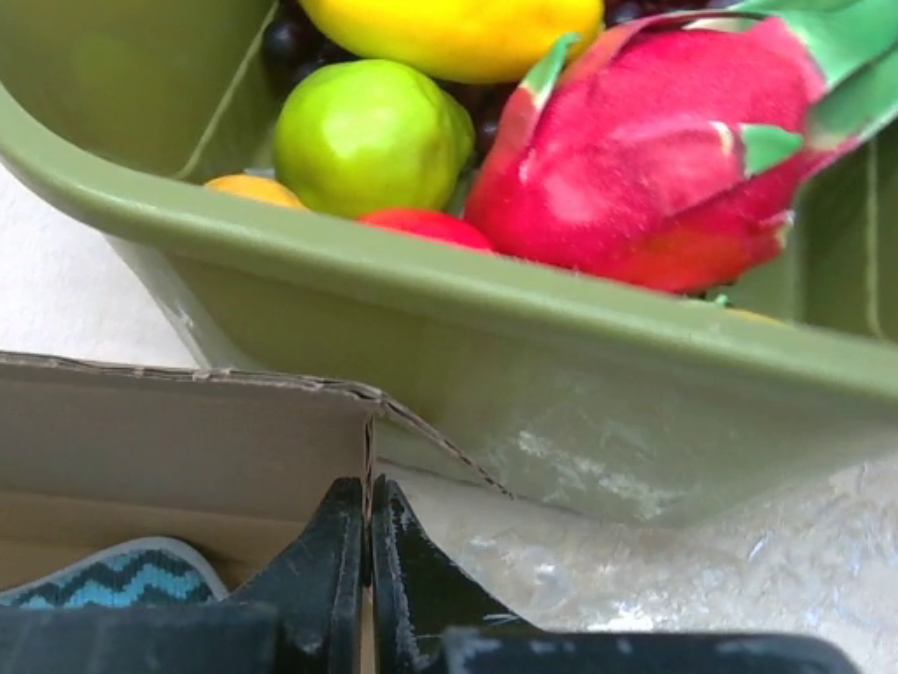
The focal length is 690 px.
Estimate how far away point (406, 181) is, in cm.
24.0
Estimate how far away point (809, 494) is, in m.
0.271
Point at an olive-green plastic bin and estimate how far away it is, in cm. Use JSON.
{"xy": [625, 403], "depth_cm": 15.2}
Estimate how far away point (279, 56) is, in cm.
28.7
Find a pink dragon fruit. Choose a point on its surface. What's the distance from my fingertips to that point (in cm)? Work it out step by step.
Where the fingertips would meet: pixel (366, 496), depth ≈ 14.9 cm
Pink dragon fruit: pixel (660, 167), depth ≈ 19.6 cm
Ahead = object depth - fingertip depth = 19.6 - 14.9 = 4.7 cm
Right of the fingertips ≈ 8.4 cm
Down from the fingertips ≈ -8.9 cm
Straight-line distance = sqrt(ahead^2 + right^2 + down^2) = sqrt(4.7^2 + 8.4^2 + (-8.9)^2) = 13.1 cm
